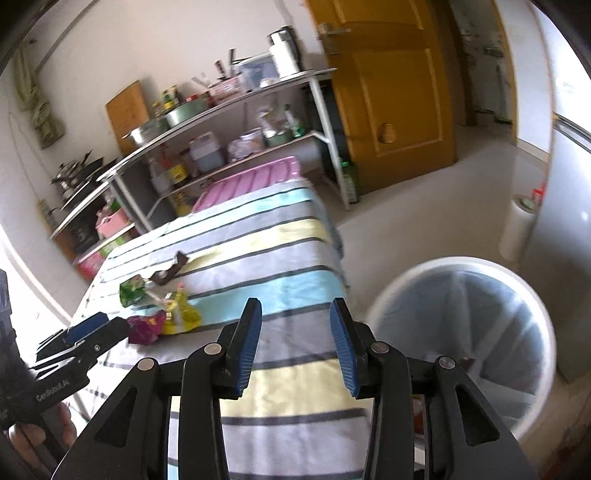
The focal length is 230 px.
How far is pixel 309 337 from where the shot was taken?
0.18 m

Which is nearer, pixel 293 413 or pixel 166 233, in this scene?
pixel 293 413

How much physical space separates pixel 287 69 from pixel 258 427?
1.02 metres

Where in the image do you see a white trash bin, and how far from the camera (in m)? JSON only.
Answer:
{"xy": [470, 340], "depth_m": 0.259}

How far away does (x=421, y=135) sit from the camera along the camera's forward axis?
3.601 feet

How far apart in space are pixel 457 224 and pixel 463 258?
2.754 feet

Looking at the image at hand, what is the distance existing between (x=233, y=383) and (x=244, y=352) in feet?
0.05

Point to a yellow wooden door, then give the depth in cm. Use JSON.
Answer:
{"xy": [388, 91], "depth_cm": 93.6}

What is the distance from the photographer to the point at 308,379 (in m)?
0.16

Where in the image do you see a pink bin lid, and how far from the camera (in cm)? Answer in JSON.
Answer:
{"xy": [251, 182], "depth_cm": 103.3}

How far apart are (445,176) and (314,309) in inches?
56.21

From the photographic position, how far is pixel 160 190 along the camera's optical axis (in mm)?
1150

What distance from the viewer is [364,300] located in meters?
0.76

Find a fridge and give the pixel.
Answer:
(570, 155)

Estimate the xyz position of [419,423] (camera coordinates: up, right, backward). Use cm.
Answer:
(-26.3, 18.1, -21.4)

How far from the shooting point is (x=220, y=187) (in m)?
1.12

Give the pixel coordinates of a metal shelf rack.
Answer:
[231, 106]

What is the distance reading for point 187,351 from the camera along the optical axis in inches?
8.09

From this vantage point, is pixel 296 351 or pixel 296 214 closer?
pixel 296 351

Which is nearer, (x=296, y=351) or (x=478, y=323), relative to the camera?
(x=296, y=351)

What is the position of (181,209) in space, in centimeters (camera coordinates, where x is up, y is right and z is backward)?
(19.7, -71.3, -130.3)

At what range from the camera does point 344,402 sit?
134 mm

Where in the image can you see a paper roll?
(518, 229)
